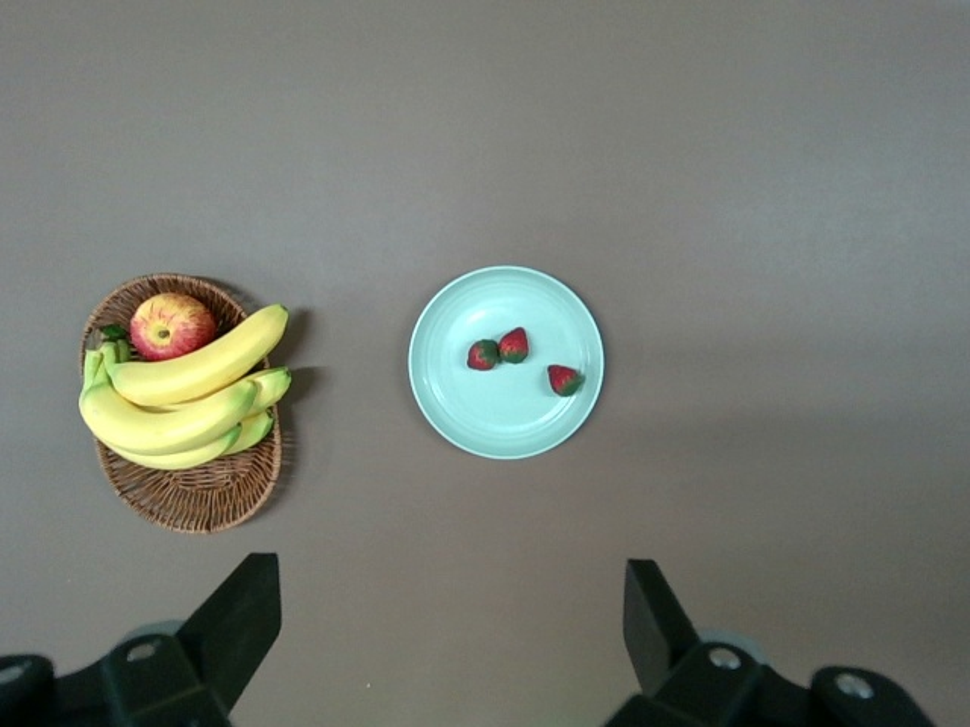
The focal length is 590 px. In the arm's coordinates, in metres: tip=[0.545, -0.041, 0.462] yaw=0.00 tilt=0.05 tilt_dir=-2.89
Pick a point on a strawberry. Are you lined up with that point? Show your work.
Strawberry: pixel (513, 347)
Going straight down, the gripper lands at: (501, 385)
Gap right in the image ≈ 0.014 m
Gap up in the image ≈ 0.042 m
Image right, in the arm's axes = (cos(yaw), sin(yaw)) = (cos(0.00), sin(0.00)) = (1.000, 0.000)
Image up, in the arm's axes = (-sin(yaw), cos(yaw)) = (0.000, 1.000)
Move = gap right × image right + gap up × image up = 0.014 × (1.000, 0.000) + 0.042 × (0.000, 1.000) = (0.014, 0.042) m
Goal = tip + move = (0.545, -0.041) + (0.014, 0.042) = (0.559, 0.001) m
Distance to move = √(0.014² + 0.042²) = 0.044 m
Lined up (within 0.02 m)? 0.044 ≥ 0.02, so no
